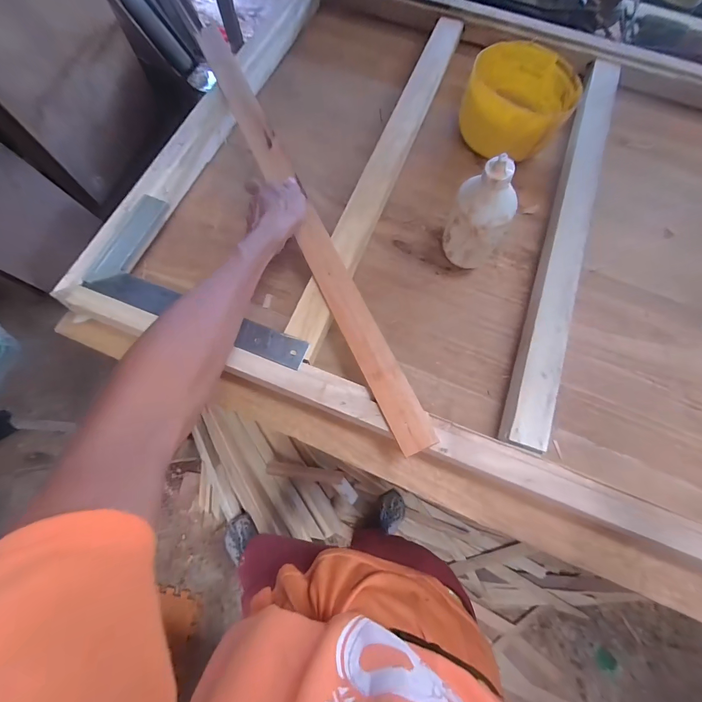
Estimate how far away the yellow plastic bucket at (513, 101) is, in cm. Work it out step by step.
Edges: (462, 100), (579, 100)
Real span ≈ 19.1 cm
Span in pixels = 579 − 462 = 117 px
Focal length ≈ 340 px
Depth = focal length × real span / span in pixels = 340 × 19.1 / 117 = 55.5 cm
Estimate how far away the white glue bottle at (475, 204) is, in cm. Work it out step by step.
Edges: (509, 156), (453, 265)
Real span ≈ 15.9 cm
Span in pixels = √((509 − 453)² + (265 − 156)²) = 123 px
Depth = focal length × real span / span in pixels = 340 × 15.9 / 123 = 44.0 cm
